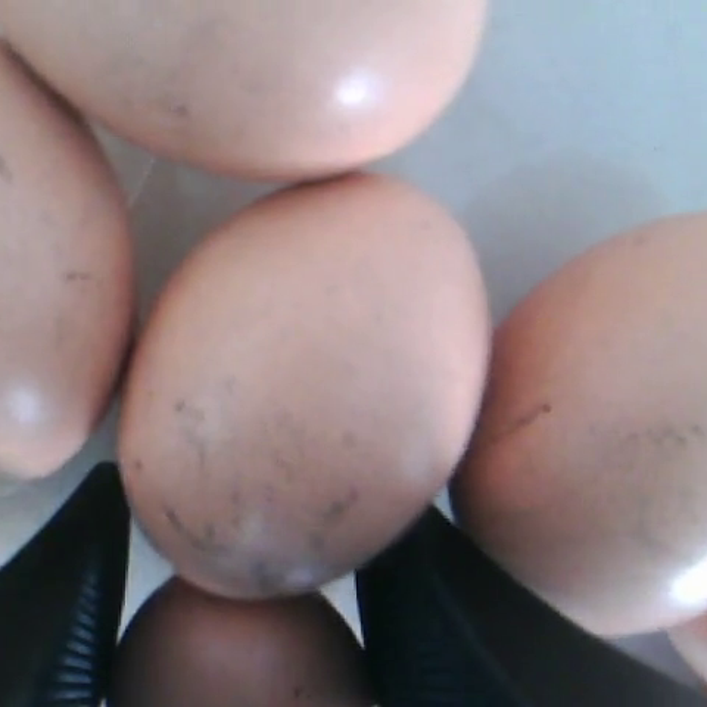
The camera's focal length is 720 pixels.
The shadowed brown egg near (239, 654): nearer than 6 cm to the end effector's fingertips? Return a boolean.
true
